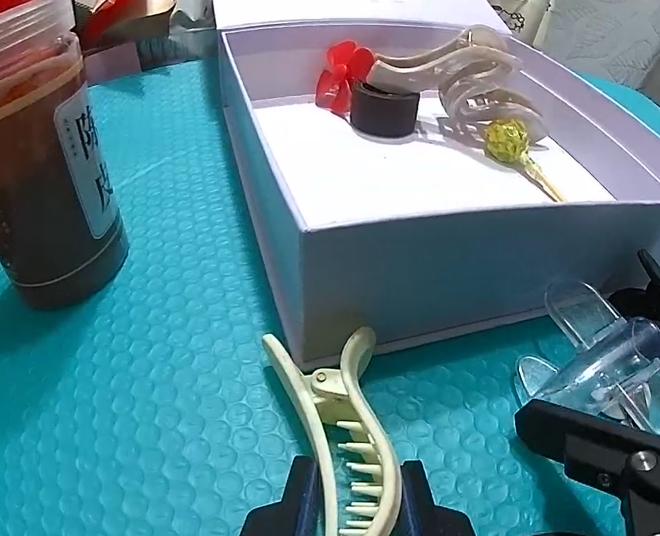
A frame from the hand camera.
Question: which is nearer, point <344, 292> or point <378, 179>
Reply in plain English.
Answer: Pretty sure it's point <344, 292>.

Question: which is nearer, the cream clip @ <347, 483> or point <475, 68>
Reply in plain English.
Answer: Pretty sure it's the cream clip @ <347, 483>.

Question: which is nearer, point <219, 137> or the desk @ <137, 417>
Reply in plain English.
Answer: Pretty sure it's the desk @ <137, 417>.

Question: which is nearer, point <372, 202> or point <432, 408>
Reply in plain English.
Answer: Pretty sure it's point <432, 408>.

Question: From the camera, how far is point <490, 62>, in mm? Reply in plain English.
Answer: I'd say 237 millimetres.

